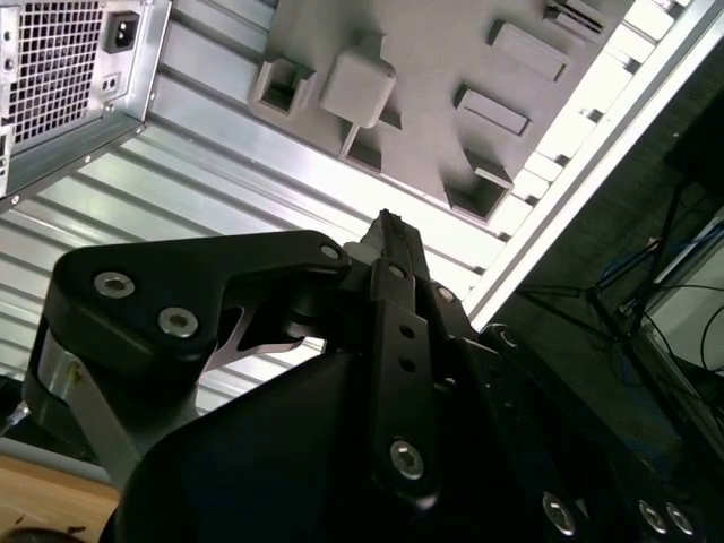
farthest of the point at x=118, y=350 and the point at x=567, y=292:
The point at x=567, y=292
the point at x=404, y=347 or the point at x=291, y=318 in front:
The point at x=404, y=347
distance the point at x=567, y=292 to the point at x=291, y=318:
135.9 centimetres
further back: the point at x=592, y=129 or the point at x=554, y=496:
The point at x=592, y=129
